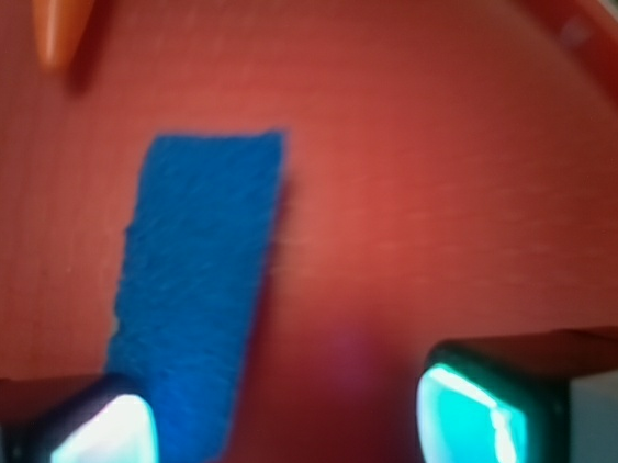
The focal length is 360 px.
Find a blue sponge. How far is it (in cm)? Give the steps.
Pixel: (198, 233)
Edge pixels: (121, 280), (255, 306)
Size in the image = sqrt((255 - 121)^2 + (306 - 280)^2) = 136 px
Real size: about 3.4 cm
Depth = focal length * real size / size in the image = 360 * 3.4 / 136 = 9.0 cm
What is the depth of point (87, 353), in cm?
8.7
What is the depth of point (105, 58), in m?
0.095
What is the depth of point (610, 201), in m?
0.097
